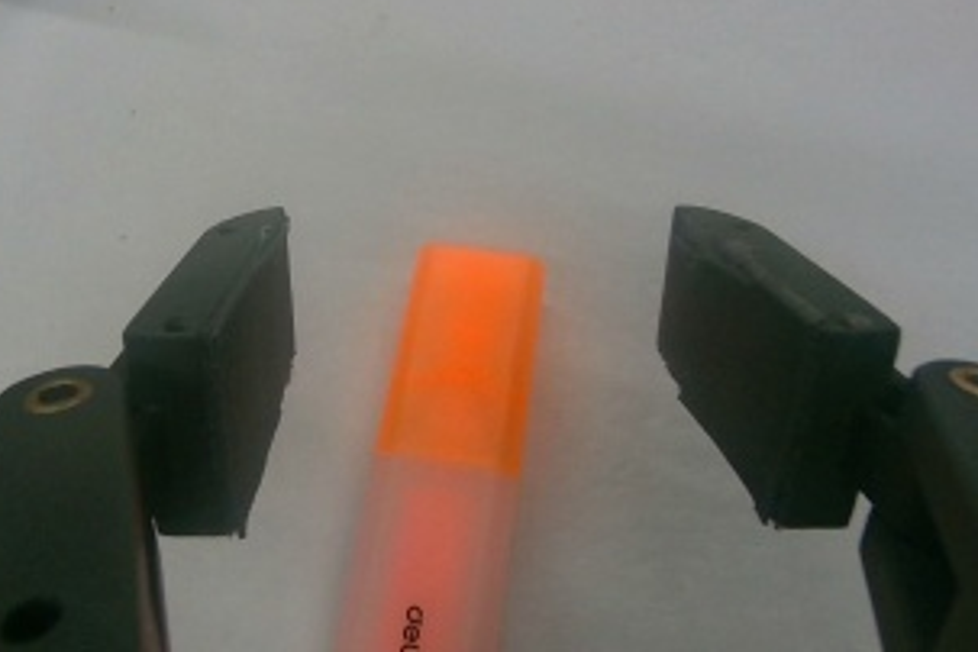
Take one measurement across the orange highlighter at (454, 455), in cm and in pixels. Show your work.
Real size: about 2.4 cm
Edge pixels: (378, 446), (522, 464)
Size in the image = sqrt((522 - 378)^2 + (464 - 446)^2) = 145 px
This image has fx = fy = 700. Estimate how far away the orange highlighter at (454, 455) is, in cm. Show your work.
Depth = focal length * real size / size in the image = 700 * 2.4 / 145 = 11.6 cm
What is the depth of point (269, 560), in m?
0.12
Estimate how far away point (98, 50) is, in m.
0.18
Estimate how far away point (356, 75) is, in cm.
17.3
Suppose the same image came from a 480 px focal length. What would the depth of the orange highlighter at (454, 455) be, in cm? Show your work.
Depth = focal length * real size / size in the image = 480 * 2.4 / 145 = 7.9 cm
